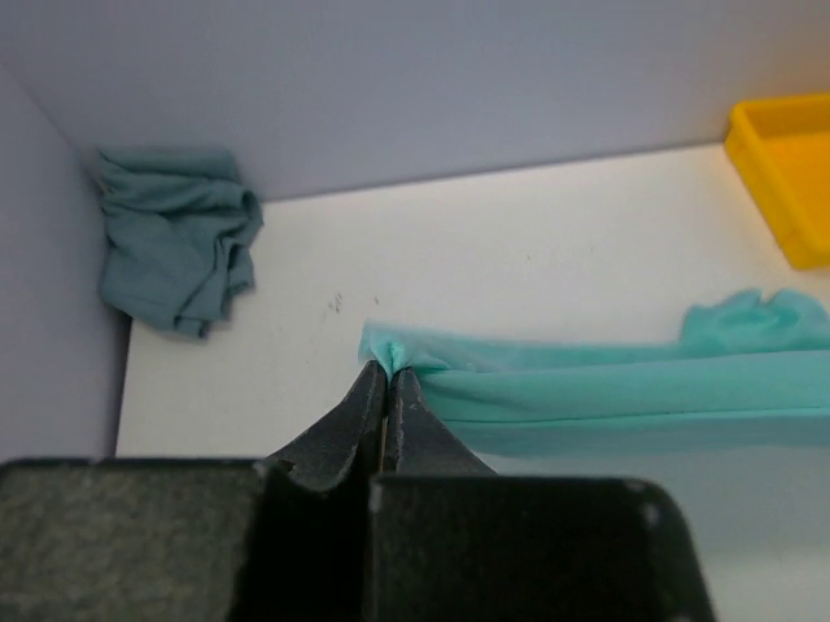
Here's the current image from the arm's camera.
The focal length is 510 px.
In the real world, how wide is the cloth seen at 183,217? Give it in inches. Roughly is fine.
6
How much is the distance from the cloth seen at 183,217 to the fabric seen at 768,337? Give it in inches. Roughly is fine.
27
